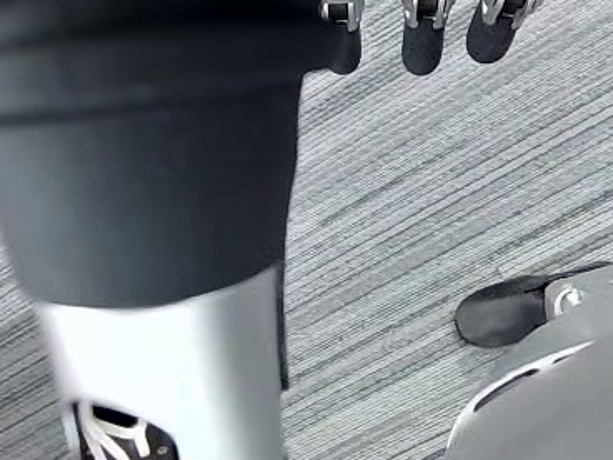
Between pixel x=327, y=449 and pixel x=49, y=437, the one closer to the camera is pixel x=327, y=449.
Between pixel x=413, y=260 and pixel x=164, y=270, the one closer to the camera is pixel x=164, y=270.
Seen from the camera, pixel x=610, y=249 lies at a depth of 52.6cm.
